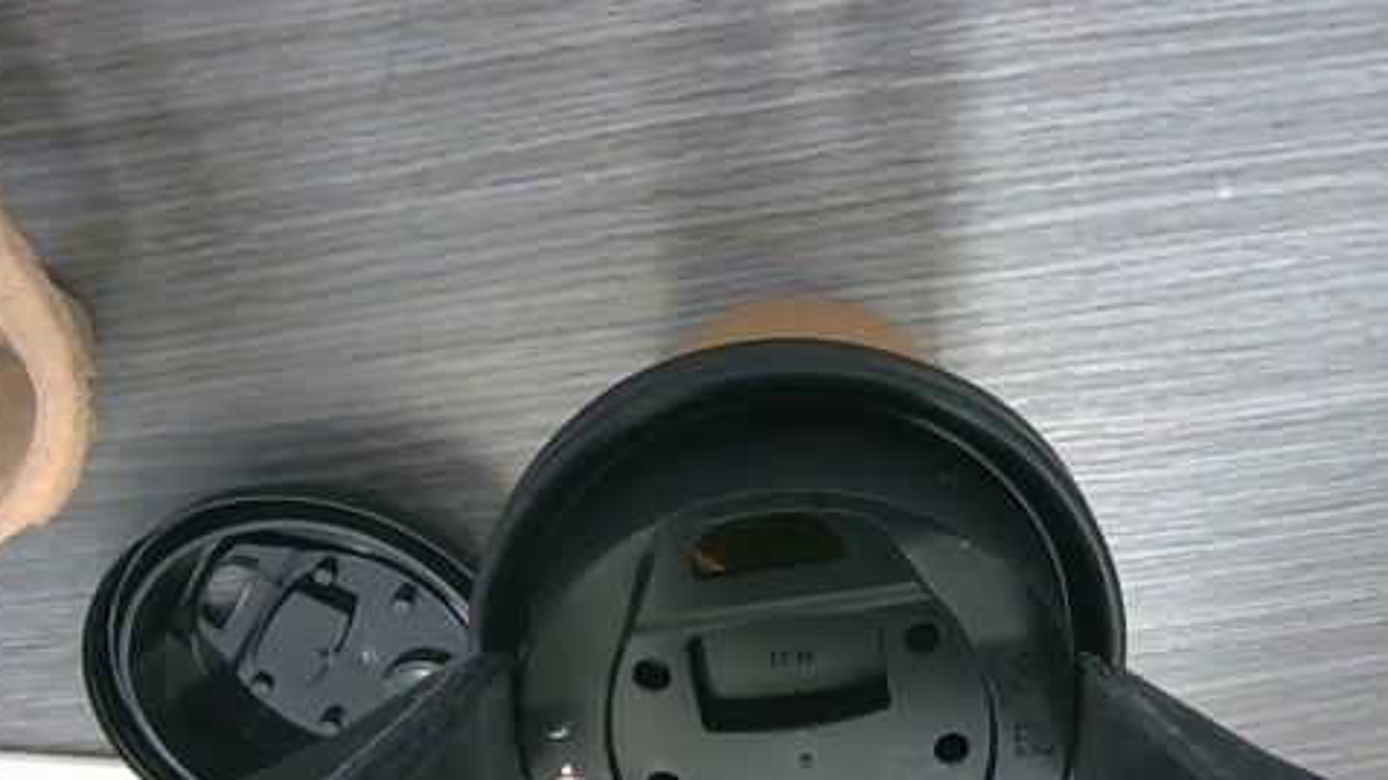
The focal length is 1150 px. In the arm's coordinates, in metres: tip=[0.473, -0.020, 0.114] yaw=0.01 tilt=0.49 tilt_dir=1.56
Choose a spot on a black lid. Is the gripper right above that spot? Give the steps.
Black lid: at (272, 615)
Going straight down, the gripper lands at: (794, 681)
Offset right in the picture: about -0.112 m
Offset up in the picture: about -0.034 m (measured parallel to the ground, though from here the point appears above the landing spot)
Picture right, in the arm's axes = (cos(yaw), sin(yaw)) = (cos(0.01), sin(0.01)) = (1.000, 0.010)
Picture up, in the arm's axes = (-sin(yaw), cos(yaw)) = (-0.010, 1.000)
Move = offset right * picture right + offset up * picture up = -0.112 * (1.000, 0.010) + (-0.034) * (-0.010, 1.000) = (-0.112, -0.035) m
Goal = tip + move = (0.473, -0.020) + (-0.112, -0.035) = (0.361, -0.055) m
Length of the move = sqrt((-0.112)^2 + (-0.035)^2) = 0.117 m
Lined up (within 0.02 m)? 0.117 >= 0.02, so no
